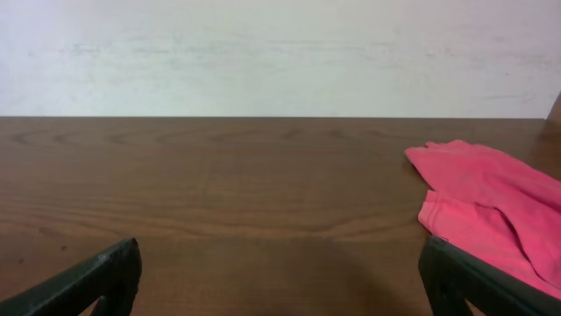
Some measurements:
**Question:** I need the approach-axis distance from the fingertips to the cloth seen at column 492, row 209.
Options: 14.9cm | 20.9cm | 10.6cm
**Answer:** 20.9cm

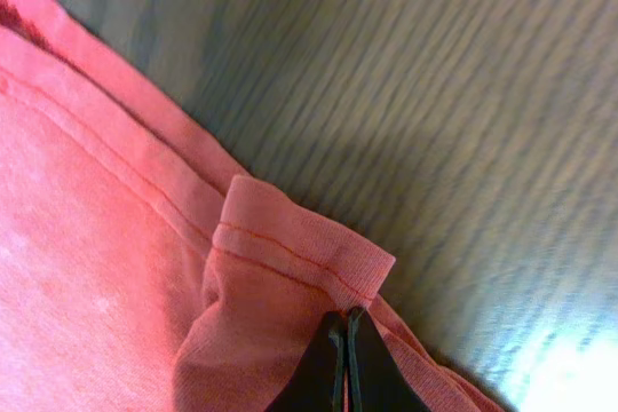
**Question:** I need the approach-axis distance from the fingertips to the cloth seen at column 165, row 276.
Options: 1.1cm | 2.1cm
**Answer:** 2.1cm

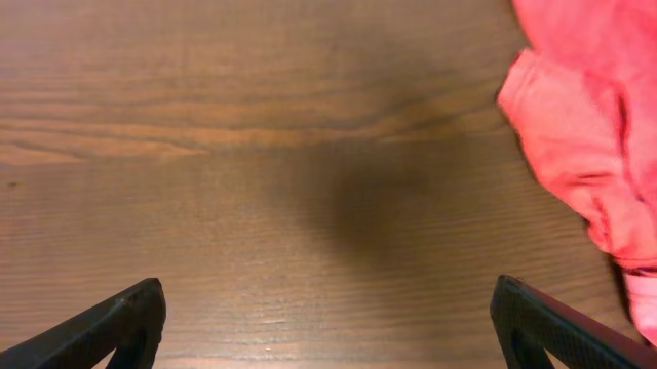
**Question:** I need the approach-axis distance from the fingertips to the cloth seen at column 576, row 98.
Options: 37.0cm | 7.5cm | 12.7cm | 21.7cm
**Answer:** 21.7cm

